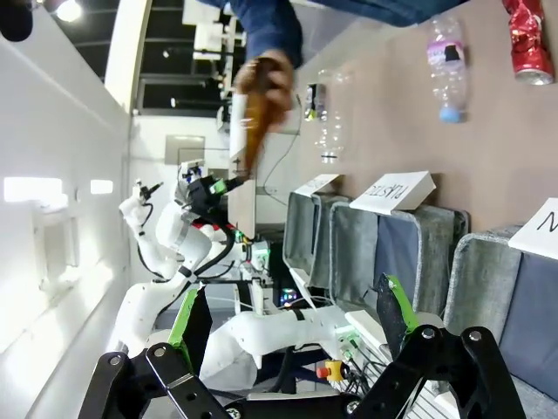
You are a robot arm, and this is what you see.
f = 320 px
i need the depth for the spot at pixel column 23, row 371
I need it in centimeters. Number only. 151.5
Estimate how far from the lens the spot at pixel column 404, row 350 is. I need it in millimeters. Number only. 90
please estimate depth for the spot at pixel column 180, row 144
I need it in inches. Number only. 225.9
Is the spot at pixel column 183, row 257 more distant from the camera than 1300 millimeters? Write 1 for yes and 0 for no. 0
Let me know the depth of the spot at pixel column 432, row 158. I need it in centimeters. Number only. 48.7
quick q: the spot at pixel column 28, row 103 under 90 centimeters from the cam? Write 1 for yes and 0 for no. 0
